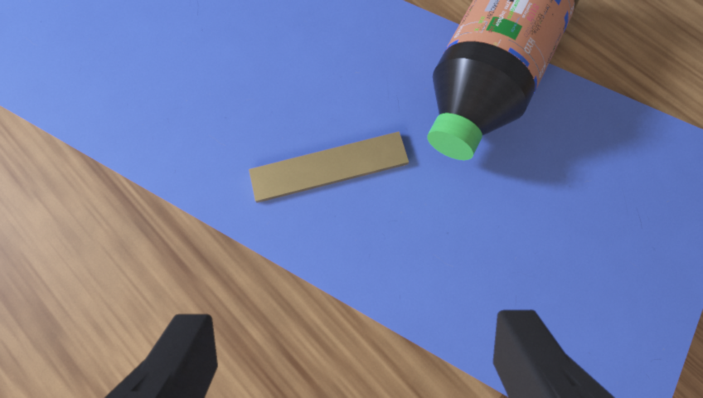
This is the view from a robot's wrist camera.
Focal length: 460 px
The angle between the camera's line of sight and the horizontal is 73 degrees.
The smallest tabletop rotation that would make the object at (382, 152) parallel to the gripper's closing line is 14 degrees.
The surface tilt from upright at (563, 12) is 38 degrees.
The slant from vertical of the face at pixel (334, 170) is 90 degrees.
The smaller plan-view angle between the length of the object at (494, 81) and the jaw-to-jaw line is 61 degrees.
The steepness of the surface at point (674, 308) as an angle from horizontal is 0 degrees.
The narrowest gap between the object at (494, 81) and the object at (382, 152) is 2.1 centimeters.
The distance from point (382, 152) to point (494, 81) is 8.4 centimeters.
